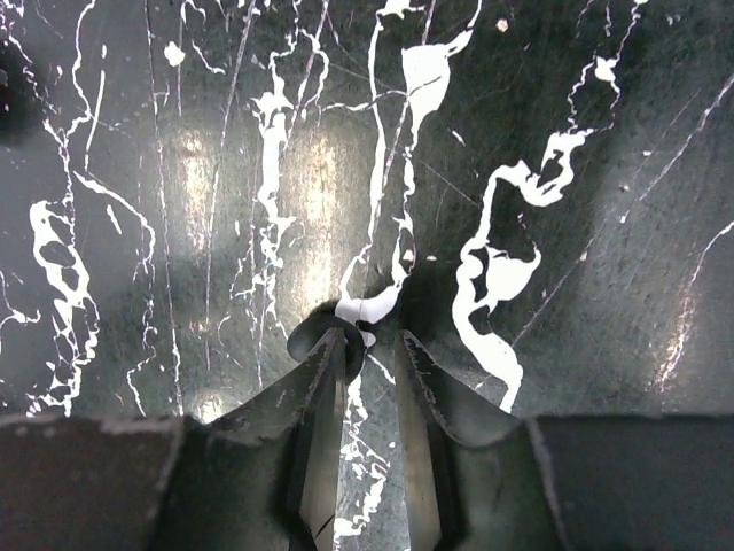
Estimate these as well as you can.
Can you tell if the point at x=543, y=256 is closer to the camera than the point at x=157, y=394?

Yep.

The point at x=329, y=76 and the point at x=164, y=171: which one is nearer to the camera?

The point at x=329, y=76.

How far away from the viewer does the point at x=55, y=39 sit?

~14.9 centimetres.

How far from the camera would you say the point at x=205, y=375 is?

~18.1 centimetres.

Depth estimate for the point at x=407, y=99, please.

~12.7 centimetres.

